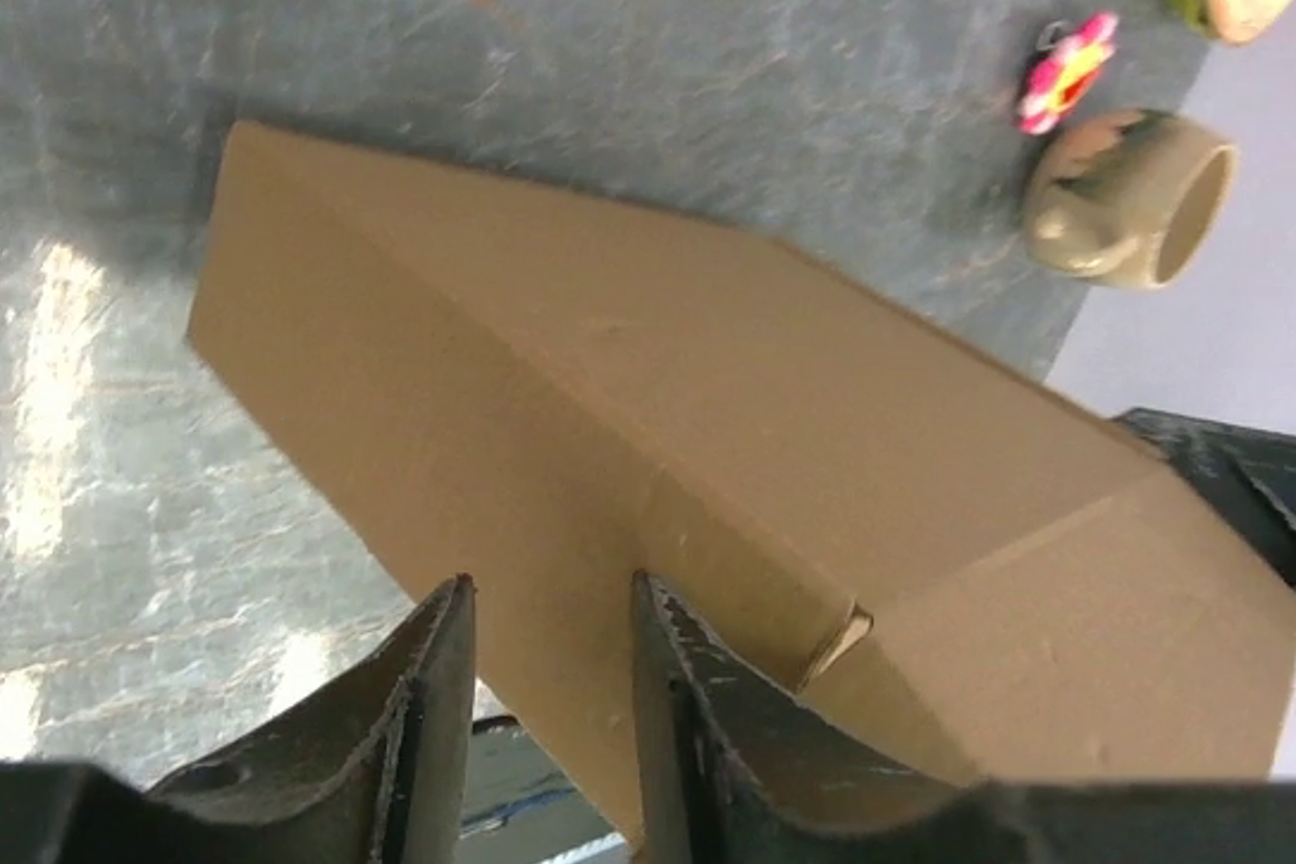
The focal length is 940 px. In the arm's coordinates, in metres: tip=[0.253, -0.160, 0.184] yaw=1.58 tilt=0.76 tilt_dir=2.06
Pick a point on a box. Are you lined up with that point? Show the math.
Box: at (552, 392)
Going straight down, the gripper lands at: (182, 300)
Gap right in the picture: about 0.022 m
Gap up in the picture: about 0.015 m, ignoring height (the point only appears below the landing spot because of the viewpoint)
Picture right, in the arm's axes = (cos(yaw), sin(yaw)) = (cos(1.58), sin(1.58)) = (-0.009, 1.000)
Picture up, in the arm's axes = (-sin(yaw), cos(yaw)) = (-1.000, -0.009)
Move = gap right * picture right + gap up * picture up = 0.022 * (-0.009, 1.000) + 0.015 * (-1.000, -0.009) = (-0.015, 0.022) m
Target = tip + move = (0.253, -0.160) + (-0.015, 0.022) = (0.238, -0.138) m
Length of the move = sqrt((-0.015)^2 + 0.022^2) = 0.027 m
Lined up (within 0.02 m)? 0.027 >= 0.02, so no
